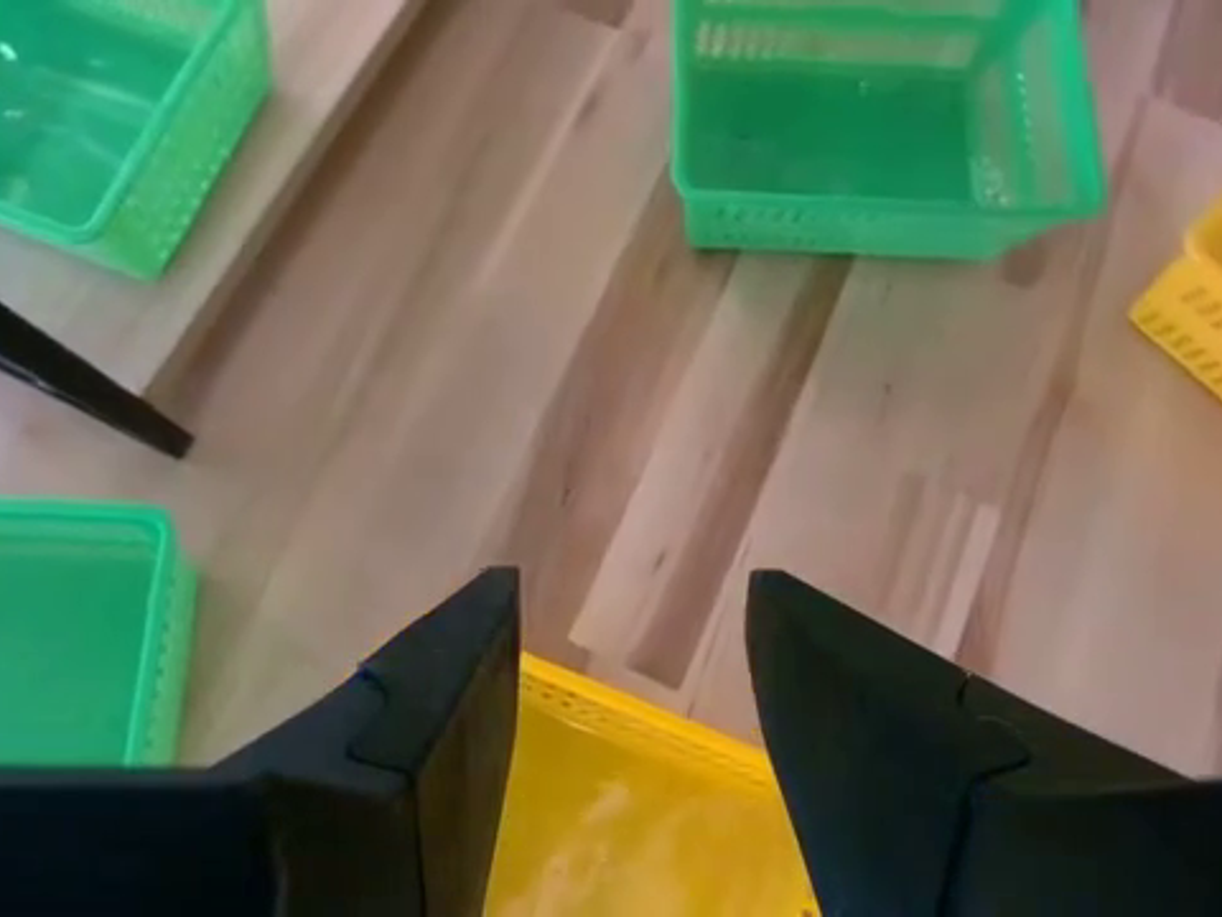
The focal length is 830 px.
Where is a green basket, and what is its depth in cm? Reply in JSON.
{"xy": [887, 136], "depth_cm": 35.1}
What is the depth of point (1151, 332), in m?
0.33
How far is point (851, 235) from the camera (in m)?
0.31
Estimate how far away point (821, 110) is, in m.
0.35
